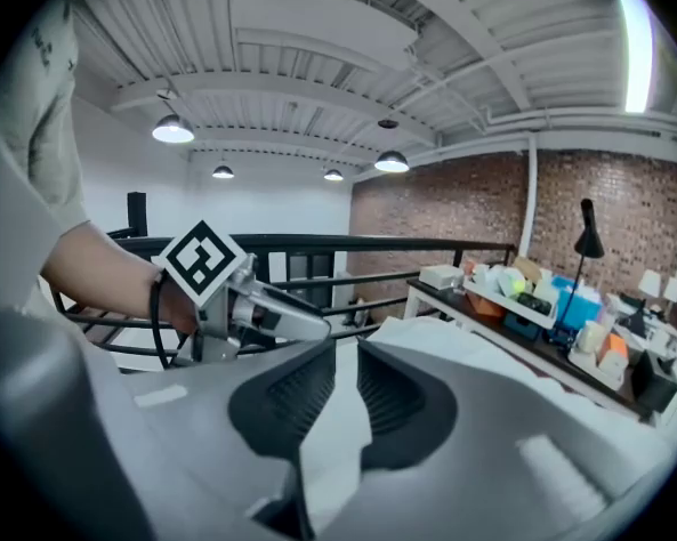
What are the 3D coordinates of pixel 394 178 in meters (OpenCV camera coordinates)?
(1.454, -2.383, 3.986)

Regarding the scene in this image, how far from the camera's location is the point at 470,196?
227.0 centimetres

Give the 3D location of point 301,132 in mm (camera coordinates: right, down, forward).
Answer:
(-887, -3221, 3308)

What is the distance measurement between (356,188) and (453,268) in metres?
5.827

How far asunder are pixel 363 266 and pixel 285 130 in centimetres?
451.2

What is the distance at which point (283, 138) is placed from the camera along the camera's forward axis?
10.675 feet

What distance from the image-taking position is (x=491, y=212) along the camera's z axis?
6.543 ft

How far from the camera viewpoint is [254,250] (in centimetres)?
66.1

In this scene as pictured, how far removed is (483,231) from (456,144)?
157.2cm

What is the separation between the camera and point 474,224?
2.292m

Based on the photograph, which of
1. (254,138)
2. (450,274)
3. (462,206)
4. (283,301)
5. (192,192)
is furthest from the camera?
(192,192)

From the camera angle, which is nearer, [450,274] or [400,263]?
[450,274]

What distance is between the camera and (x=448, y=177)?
8.553ft

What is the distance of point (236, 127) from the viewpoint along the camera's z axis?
2.802 metres

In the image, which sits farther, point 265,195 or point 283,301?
point 265,195

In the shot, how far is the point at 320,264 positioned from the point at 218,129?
5451 mm

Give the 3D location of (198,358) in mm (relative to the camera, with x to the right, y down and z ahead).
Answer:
(-152, 98, 148)

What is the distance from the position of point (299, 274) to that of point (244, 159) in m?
4.495

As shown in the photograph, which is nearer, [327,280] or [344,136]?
[327,280]

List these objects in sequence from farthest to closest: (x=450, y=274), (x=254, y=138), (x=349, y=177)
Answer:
(x=349, y=177) → (x=254, y=138) → (x=450, y=274)

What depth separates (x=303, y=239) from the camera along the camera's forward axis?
714mm

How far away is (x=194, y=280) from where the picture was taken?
12.8cm

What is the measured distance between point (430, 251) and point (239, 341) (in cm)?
363.5
